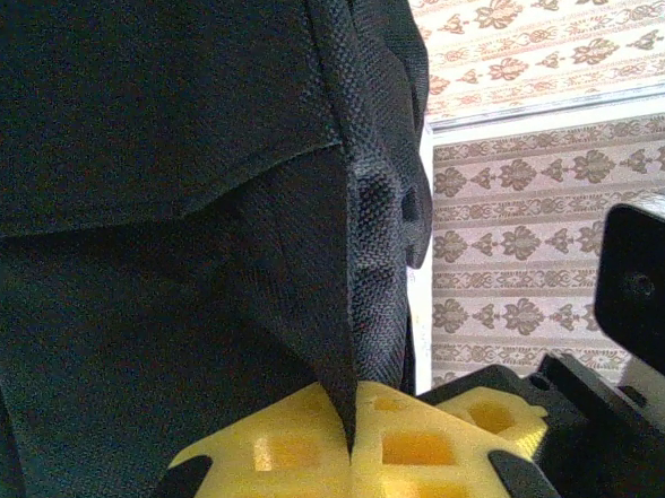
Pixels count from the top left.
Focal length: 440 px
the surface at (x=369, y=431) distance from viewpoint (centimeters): 7
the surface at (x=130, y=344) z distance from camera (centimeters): 12
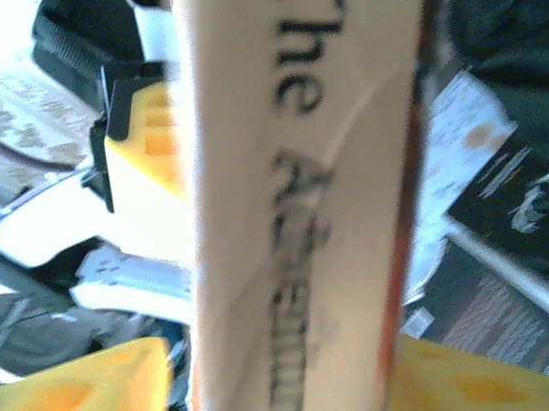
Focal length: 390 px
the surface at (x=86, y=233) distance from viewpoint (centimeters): 33
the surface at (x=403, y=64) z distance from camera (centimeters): 5
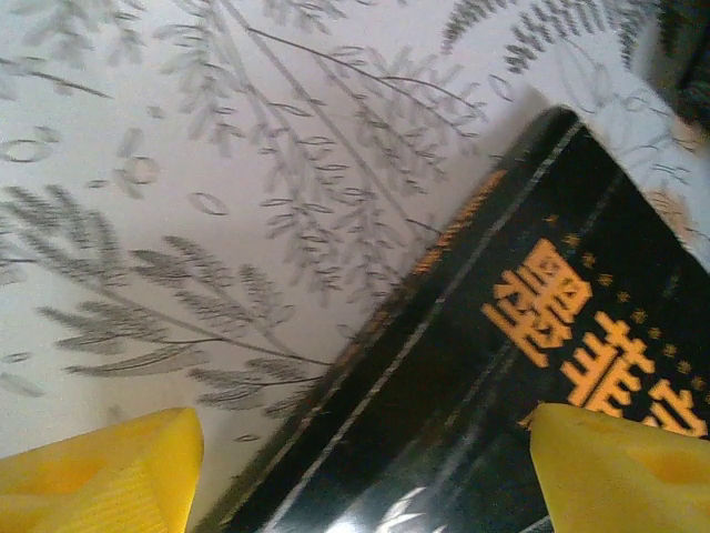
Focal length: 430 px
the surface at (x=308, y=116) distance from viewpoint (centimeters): 11
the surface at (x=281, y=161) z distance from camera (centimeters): 11
